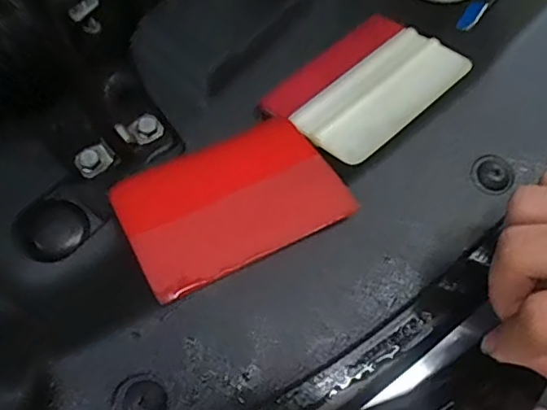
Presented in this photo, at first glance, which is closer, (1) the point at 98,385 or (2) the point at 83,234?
(1) the point at 98,385

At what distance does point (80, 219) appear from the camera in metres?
0.279

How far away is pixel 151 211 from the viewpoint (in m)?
0.276

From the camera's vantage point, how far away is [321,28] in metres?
0.337

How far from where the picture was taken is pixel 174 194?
0.936 feet

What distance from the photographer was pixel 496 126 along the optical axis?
309mm

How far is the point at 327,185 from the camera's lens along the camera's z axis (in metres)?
0.277

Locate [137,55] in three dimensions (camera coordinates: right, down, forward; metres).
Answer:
(-0.077, -0.085, 0.323)

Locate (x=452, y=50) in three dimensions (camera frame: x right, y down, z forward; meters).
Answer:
(0.102, -0.089, 0.325)

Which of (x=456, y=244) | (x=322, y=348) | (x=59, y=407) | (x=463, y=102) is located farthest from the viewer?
(x=463, y=102)

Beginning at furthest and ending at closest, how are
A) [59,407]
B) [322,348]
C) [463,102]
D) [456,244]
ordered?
[463,102], [456,244], [322,348], [59,407]

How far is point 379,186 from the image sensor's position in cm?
28.5

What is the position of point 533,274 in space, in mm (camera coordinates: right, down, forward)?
(101, 27, 222)

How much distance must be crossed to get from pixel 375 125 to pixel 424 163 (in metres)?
0.032

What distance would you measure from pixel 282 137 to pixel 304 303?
0.297 ft

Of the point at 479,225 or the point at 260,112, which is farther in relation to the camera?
the point at 260,112

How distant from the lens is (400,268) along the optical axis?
0.269 m

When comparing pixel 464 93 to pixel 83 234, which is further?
pixel 464 93

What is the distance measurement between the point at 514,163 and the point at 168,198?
0.180 meters

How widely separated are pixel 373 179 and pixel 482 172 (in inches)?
2.33

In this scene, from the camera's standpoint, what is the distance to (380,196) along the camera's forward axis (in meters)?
0.283

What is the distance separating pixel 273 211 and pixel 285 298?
43 mm

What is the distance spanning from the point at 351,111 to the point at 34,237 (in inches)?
6.72
